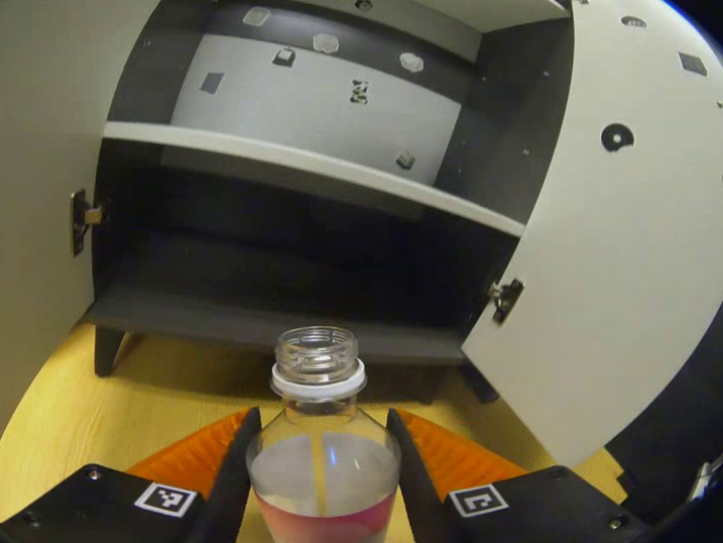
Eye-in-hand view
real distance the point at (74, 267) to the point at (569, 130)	531 mm
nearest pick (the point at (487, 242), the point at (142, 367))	the point at (142, 367)
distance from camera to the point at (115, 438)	215 mm
